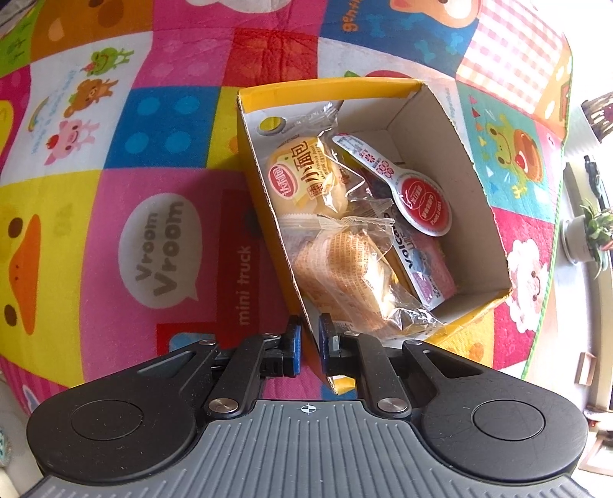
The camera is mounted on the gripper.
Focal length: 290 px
The depth of the yellow cardboard box seen at [479, 184] is 0.18 m.
The depth of the patchwork play mat seen at [115, 161] is 0.20 m.
The depth of the red logo seen at [283, 181] is 0.18 m.
The depth of point [323, 144] is 0.19 m.
